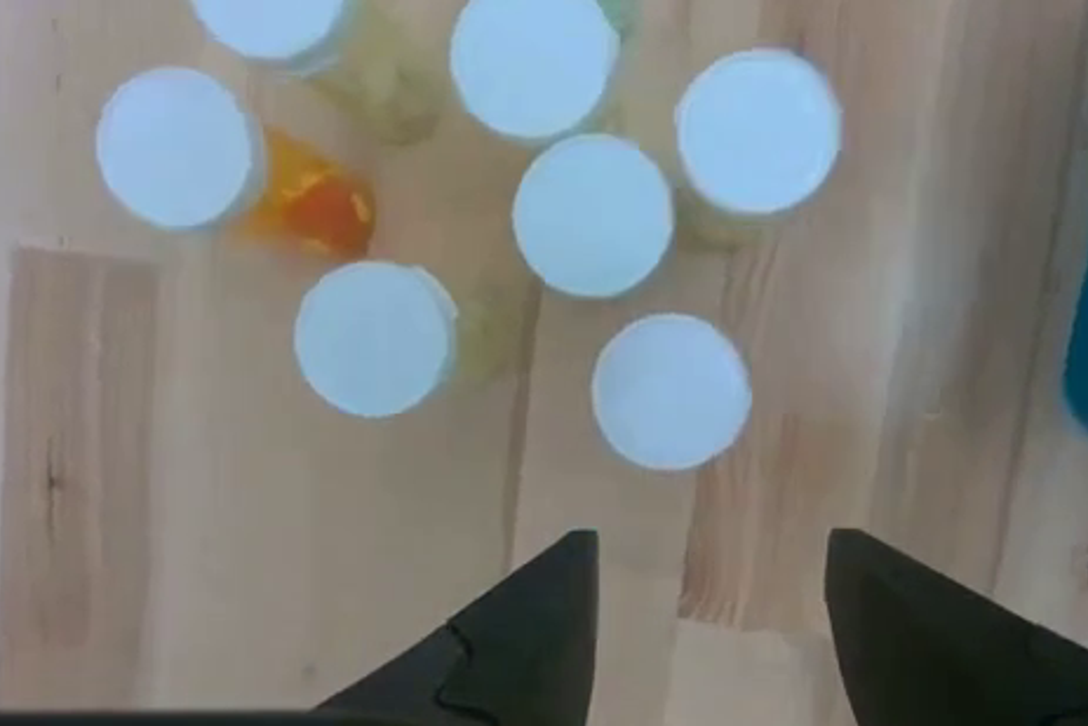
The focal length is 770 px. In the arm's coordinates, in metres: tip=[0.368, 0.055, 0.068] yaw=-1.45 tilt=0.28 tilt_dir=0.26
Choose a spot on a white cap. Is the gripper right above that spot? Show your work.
White cap: at (673, 398)
Where the gripper would land: (701, 474)
Gap right in the picture ≈ -0.007 m
Gap up in the picture ≈ 0.021 m
Picture right, in the arm's axes = (cos(yaw), sin(yaw)) = (cos(-1.45), sin(-1.45)) = (0.121, -0.993)
Picture up, in the arm's axes = (-sin(yaw), cos(yaw)) = (0.993, 0.121)
Move = gap right × picture right + gap up × picture up = -0.007 × (0.121, -0.993) + 0.021 × (0.993, 0.121) = (0.020, 0.009) m
Goal = tip + move = (0.368, 0.055) + (0.020, 0.009) = (0.388, 0.064) m
Distance to move = √(0.020² + 0.009²) = 0.022 m
Lined up (within 0.02 m)? 0.022 ≥ 0.02, so no
